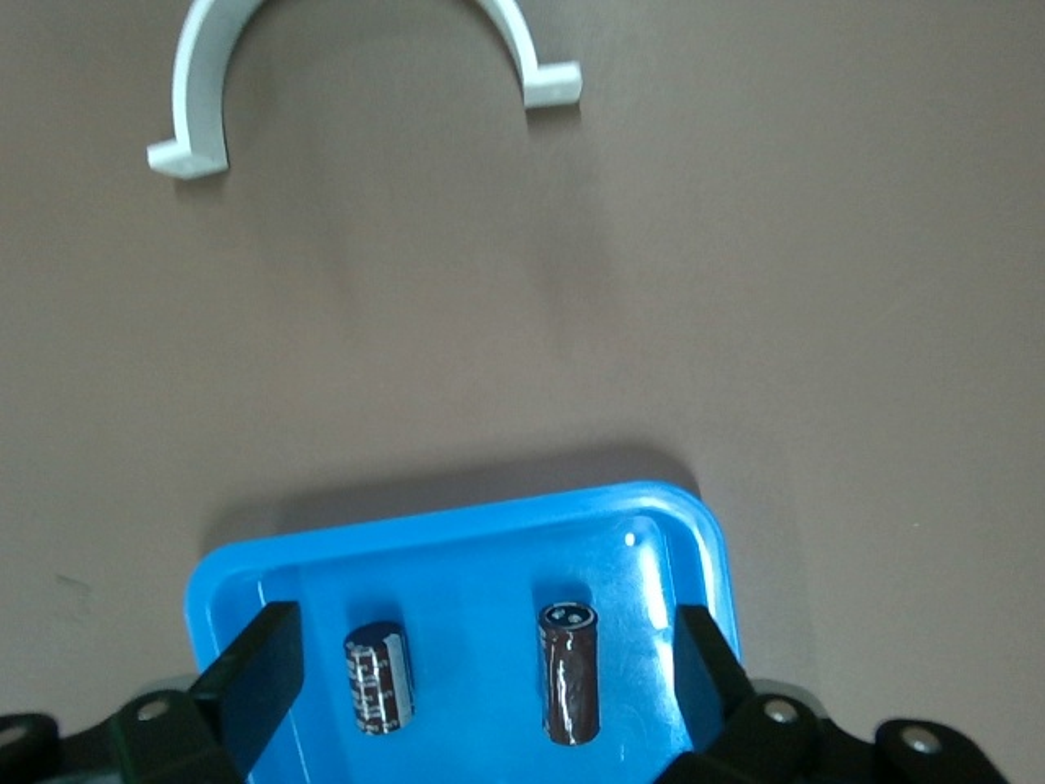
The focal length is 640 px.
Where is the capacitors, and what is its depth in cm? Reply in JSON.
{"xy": [377, 680], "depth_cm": 30.8}
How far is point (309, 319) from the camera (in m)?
0.32
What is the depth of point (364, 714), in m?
0.31
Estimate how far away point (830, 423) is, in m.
0.31
